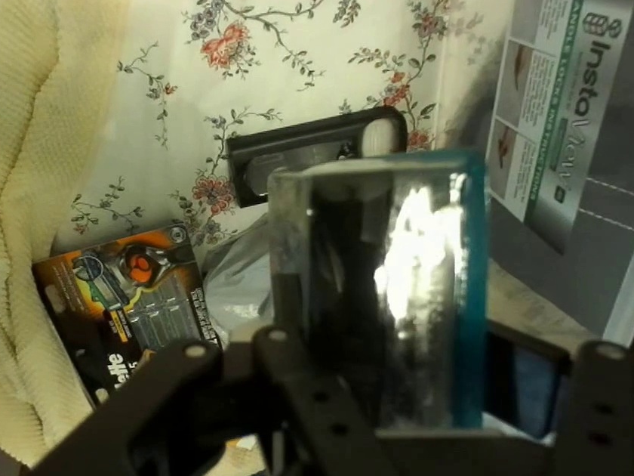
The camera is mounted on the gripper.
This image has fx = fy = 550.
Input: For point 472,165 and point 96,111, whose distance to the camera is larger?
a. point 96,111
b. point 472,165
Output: a
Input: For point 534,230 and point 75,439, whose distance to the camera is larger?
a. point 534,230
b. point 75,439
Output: a
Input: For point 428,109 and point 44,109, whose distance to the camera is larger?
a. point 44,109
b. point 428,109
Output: b
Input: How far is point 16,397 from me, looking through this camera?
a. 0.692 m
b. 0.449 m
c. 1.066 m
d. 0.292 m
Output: b
